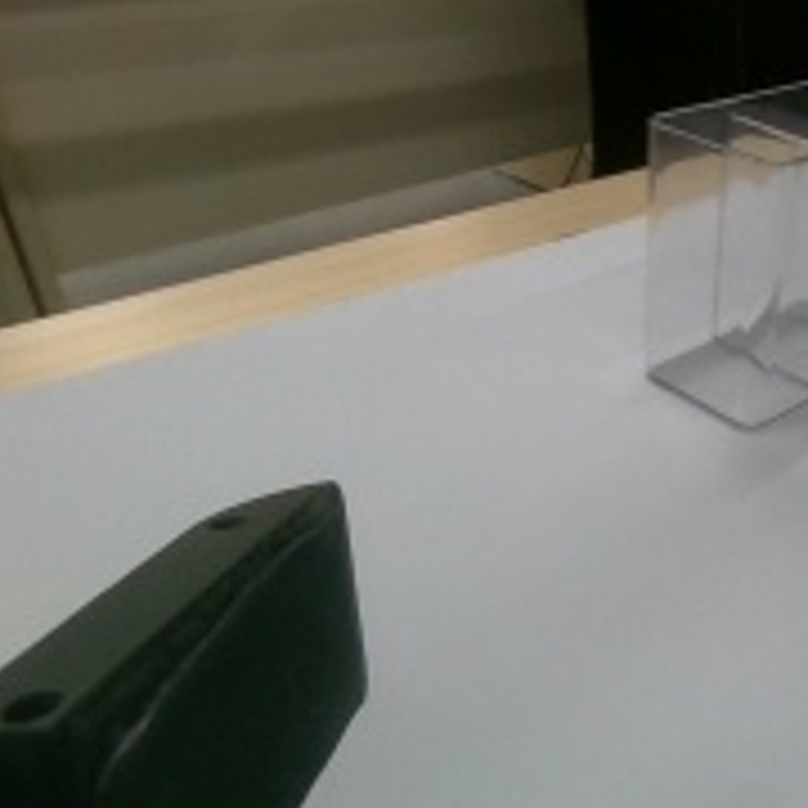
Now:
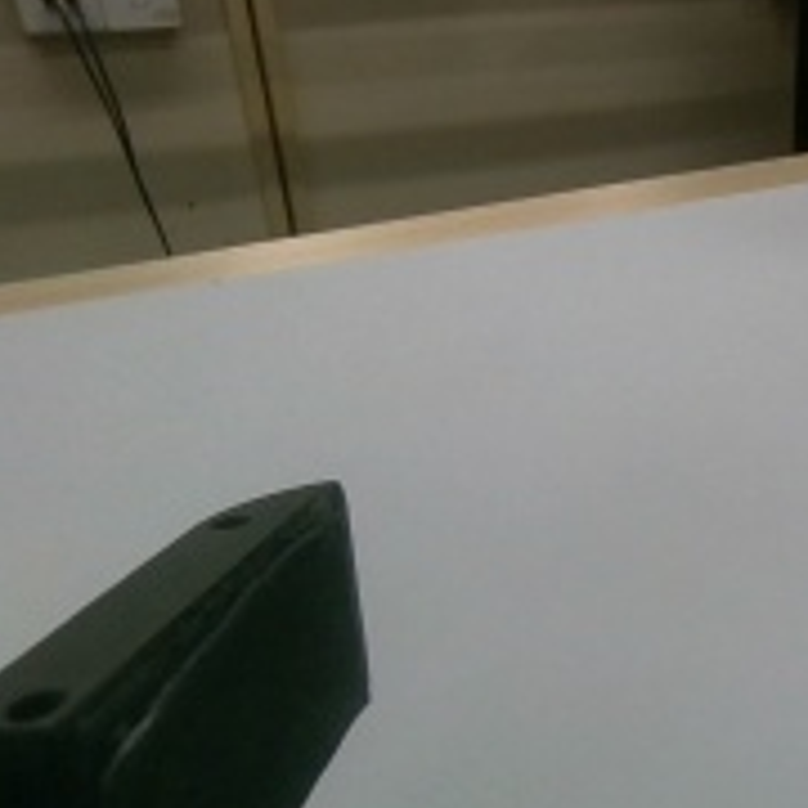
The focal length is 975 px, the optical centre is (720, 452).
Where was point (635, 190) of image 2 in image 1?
[364, 246]
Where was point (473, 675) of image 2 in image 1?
out of view
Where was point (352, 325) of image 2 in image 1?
out of view
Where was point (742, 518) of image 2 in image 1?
out of view
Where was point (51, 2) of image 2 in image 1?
out of view
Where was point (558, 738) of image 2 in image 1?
out of view
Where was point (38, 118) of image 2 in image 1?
out of view
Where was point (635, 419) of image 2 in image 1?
hidden
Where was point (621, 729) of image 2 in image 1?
out of view
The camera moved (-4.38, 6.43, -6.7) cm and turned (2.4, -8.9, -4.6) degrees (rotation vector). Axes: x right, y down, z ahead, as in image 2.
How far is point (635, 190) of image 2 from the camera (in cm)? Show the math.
Same point in image 1: (364, 246)
Lens distortion: small
Corrected for the turn = (364, 246) rotated by (-2.4, 8.9, 4.6) degrees = (545, 275)
Shift in x = 545 - 635 = -90 px
Pixels from centre = 545 - 720 = -175 px
Depth = (focal length * move right - pixels from centre * move ahead) / shift = (975 * (-4.38) - (-175) * (-6.7)) / (-90) = (-4270.5 - 1172.5) / (-90) = -5443 / (-90) = 60.5 cm
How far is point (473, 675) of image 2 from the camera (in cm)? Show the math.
Same point in image 1: out of view, so can't triangulate
Depth ≈ 22.2 cm
